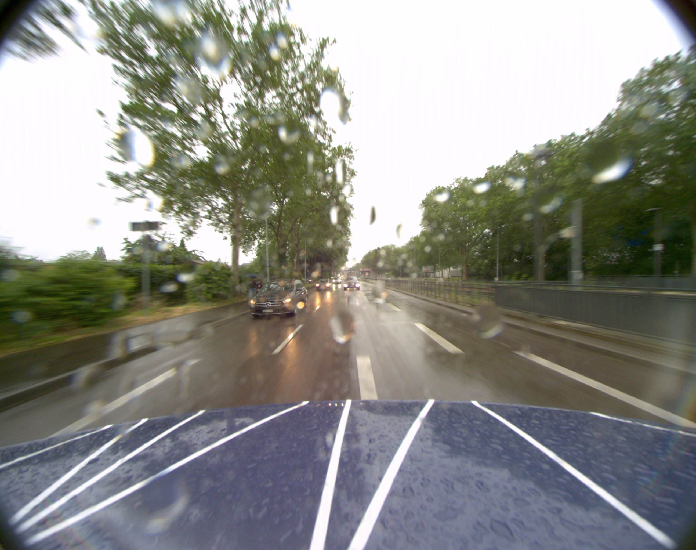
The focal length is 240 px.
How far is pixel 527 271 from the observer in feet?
160

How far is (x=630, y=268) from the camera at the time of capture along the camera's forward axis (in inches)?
1296

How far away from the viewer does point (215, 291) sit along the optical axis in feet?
43.2

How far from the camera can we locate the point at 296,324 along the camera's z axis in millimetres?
8908

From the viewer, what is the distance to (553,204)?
2994cm

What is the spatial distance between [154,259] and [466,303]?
36492mm

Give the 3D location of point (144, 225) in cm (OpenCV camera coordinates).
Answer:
(-709, -181, 845)

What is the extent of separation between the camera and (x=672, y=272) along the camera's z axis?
27720 mm

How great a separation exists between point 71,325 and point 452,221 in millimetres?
48859

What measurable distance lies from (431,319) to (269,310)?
598 cm

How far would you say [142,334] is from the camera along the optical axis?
7127 mm

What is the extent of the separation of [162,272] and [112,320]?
1029cm

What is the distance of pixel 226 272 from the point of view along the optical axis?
45.0ft

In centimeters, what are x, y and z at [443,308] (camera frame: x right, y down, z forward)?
(431, 141, 1113)

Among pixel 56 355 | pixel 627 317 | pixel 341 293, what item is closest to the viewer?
pixel 627 317

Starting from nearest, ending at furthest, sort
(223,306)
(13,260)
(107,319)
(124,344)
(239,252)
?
(124,344)
(107,319)
(13,260)
(223,306)
(239,252)

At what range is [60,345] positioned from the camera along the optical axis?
5.80 meters

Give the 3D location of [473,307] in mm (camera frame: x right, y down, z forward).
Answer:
(5125, 1243, 10077)

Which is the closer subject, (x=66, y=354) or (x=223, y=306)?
(x=66, y=354)

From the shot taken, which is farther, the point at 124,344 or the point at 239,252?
the point at 239,252

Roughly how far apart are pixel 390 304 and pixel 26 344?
12.3 meters

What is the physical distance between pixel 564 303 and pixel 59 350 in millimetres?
11828

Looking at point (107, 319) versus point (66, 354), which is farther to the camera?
point (107, 319)
